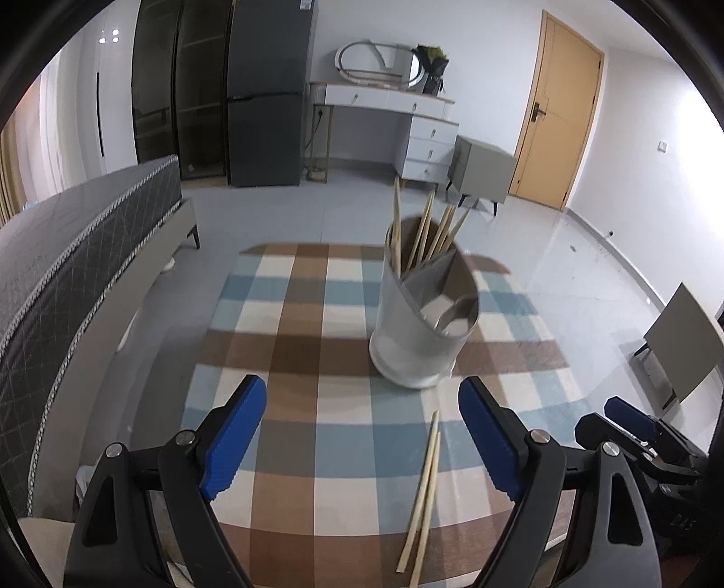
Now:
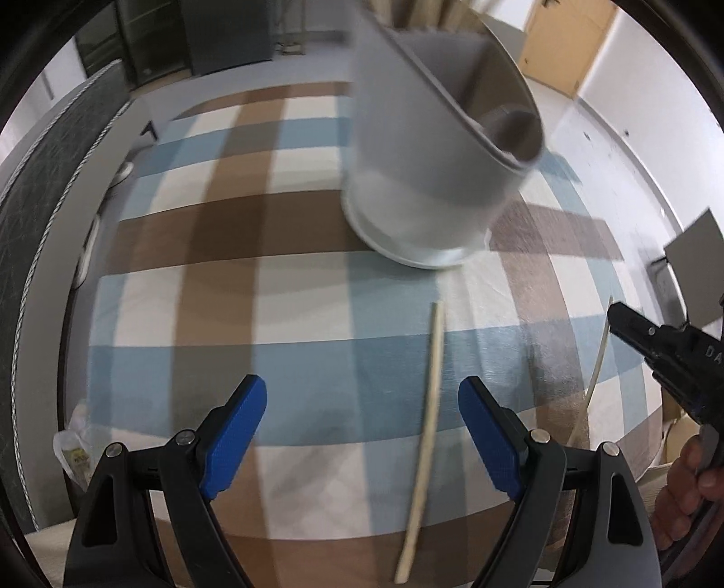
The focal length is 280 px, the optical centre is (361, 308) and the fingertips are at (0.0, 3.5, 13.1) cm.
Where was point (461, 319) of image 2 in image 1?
[435, 417]
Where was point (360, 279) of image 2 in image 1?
[377, 393]
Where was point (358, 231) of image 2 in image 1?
[376, 365]
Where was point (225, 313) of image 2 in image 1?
[296, 404]
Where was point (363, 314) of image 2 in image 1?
[379, 412]
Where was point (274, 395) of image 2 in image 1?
[325, 454]
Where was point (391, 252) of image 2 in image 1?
[394, 378]
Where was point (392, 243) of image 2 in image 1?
[395, 373]
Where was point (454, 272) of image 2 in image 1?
[431, 390]
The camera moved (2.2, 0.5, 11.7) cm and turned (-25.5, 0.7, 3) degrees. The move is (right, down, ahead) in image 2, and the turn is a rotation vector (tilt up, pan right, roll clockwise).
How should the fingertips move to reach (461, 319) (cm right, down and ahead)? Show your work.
Same point in image 1: (435, 417)
Lens distortion: too large to triangulate
Depth by eye ≈ 19.7 cm
Right of the camera ≈ 7.4 cm
Down from the camera ≈ 0.8 cm
Offset = (right, down, depth) − fingertips = (7.4, 0.8, 19.7) − (0.0, 3.5, 13.1) = (7.4, -2.7, 6.6) cm
Is that point where the fingertips would close? no
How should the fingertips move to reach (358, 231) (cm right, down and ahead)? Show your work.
Same point in image 1: (376, 365)
Lens distortion: too large to triangulate
Depth by eye ≈ 20.7 cm
Right of the camera ≈ -0.2 cm
Down from the camera ≈ -5.9 cm
Offset = (right, down, depth) − fingertips = (-0.2, -5.9, 20.7) − (0.0, 3.5, 13.1) = (-0.2, -9.4, 7.6) cm
Is that point where the fingertips would close? no
